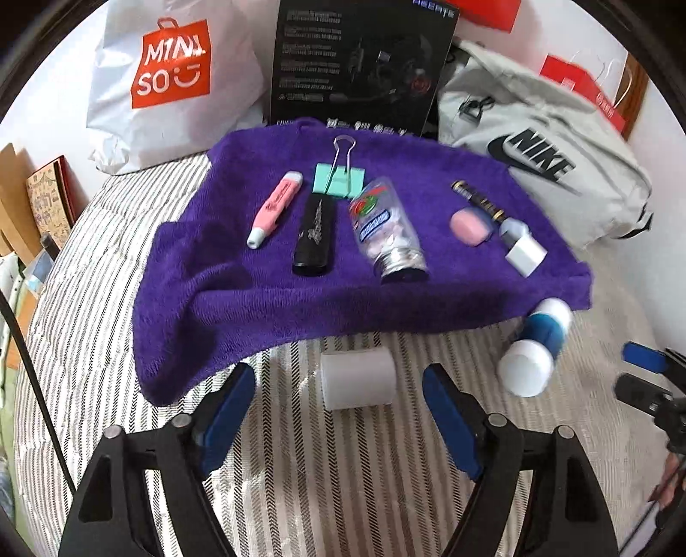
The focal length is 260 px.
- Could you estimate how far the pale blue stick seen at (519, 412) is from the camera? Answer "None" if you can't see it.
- None
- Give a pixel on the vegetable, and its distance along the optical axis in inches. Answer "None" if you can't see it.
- None
- Estimate the distance from the camera to the black tube seen at (316, 233). Answer "None" if you can't see it.
- 6.7 inches
- Point to a white cylinder, then give the depth in inches. Answer "None" if you can't see it.
- (358, 377), 4.7 inches
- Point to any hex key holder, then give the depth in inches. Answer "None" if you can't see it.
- None
- Find the mint binder clip. Give the pixel, then the depth in inches. Answer "None" if you can't see it.
- (338, 178), 8.2 inches
